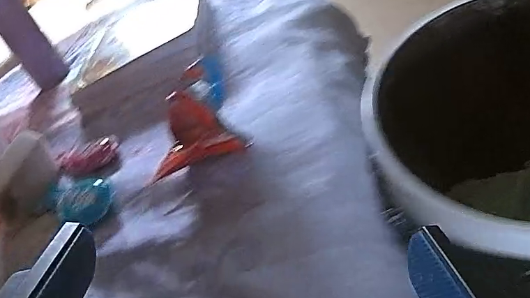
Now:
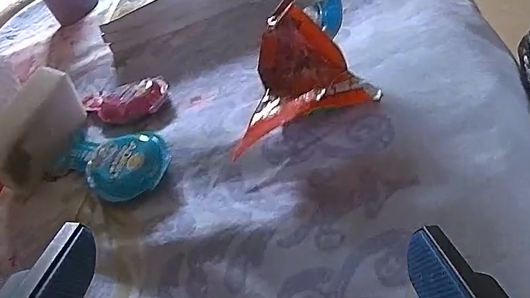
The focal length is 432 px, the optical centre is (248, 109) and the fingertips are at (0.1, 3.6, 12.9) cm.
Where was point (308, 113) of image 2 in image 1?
[202, 158]
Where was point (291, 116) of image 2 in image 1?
[188, 161]
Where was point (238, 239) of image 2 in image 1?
[155, 246]
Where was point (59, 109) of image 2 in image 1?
[38, 164]
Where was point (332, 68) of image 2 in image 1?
[213, 126]
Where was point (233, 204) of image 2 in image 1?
[155, 224]
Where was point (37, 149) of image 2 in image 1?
[22, 195]
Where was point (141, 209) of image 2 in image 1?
[96, 232]
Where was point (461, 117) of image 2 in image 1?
[299, 156]
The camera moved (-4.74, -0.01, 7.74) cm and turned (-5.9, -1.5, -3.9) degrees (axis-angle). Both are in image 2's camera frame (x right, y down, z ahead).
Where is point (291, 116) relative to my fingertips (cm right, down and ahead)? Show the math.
In image 1: (188, 161)
Lens distortion: small
Corrected for the turn = (188, 161) rotated by (5.9, 1.5, 3.9) degrees = (198, 112)
Parallax in x = 198 - 291 = -93 px
Pixels from centre = 198 - 248 = -50 px
Depth = (focal length · move right - pixels from centre · move ahead) / parallax = (432 · (-4.74) - (-50) · 7.74) / (-93) = (-2047.68 - (-387)) / (-93) = -1660.68 / (-93) = 17.9 cm
Right of the camera = (x - centre x) · depth / focal length = (291 - 248) · 17.9 / 432 = 1.8 cm
Down from the camera = (y - centre y) · depth / focal length = (116 - 109) · 17.9 / 432 = 0.3 cm
From the fingertips = (right, down, depth) - fingertips = (1.8, 0.3, 17.9) - (0.1, 3.6, 12.9) = (1.7, -3.3, 5.0) cm
Between the fingers? no
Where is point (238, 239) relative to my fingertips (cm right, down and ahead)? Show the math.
In image 1: (155, 246)
Lens distortion: too large to triangulate
Estimated depth ≈ 16.4 cm
Right of the camera ≈ -0.4 cm
Down from the camera ≈ 5.1 cm
From the fingertips = (right, down, depth) - fingertips = (-0.4, 5.1, 16.4) - (0.1, 3.6, 12.9) = (-0.5, 1.5, 3.5) cm
Between the fingers? no
